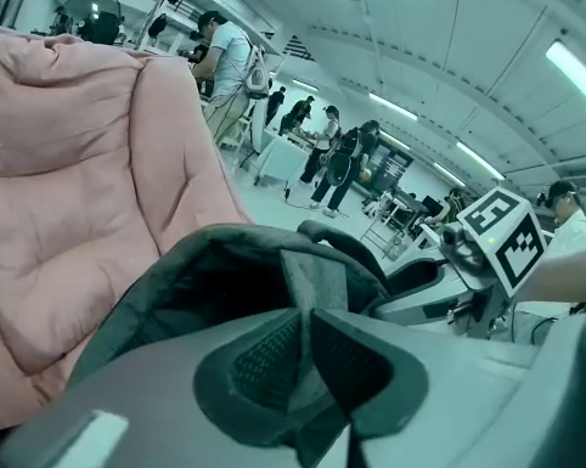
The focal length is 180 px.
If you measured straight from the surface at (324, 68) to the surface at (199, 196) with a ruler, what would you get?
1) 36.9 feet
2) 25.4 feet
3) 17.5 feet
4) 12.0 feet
3)
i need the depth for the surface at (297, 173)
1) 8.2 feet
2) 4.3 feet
1)
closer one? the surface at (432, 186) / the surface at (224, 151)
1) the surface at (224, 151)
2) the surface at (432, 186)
1)
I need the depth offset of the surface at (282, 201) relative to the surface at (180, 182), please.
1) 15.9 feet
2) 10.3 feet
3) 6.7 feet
3)
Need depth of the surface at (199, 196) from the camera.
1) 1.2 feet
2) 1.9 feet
1)
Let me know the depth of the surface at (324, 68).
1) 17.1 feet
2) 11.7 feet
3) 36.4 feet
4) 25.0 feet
2)
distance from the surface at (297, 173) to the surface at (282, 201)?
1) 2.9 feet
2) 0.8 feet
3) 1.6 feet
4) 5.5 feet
3)
